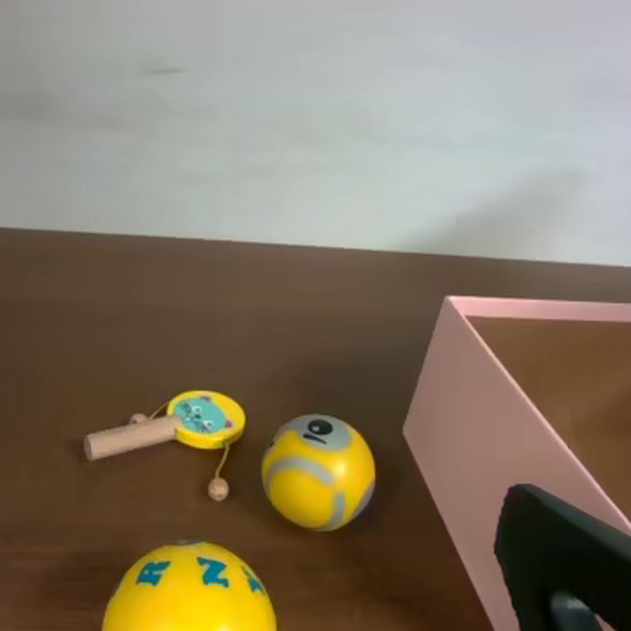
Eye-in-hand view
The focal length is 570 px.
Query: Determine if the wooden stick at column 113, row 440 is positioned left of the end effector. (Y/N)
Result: Y
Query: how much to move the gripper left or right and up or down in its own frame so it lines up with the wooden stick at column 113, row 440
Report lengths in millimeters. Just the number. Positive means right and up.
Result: [-68, -134]
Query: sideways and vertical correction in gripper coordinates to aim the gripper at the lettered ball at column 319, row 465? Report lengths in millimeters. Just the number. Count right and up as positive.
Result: [42, -112]
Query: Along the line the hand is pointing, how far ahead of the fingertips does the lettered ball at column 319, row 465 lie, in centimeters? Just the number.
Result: 14.3
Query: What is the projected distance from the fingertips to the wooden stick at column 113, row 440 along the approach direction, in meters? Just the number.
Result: 0.190
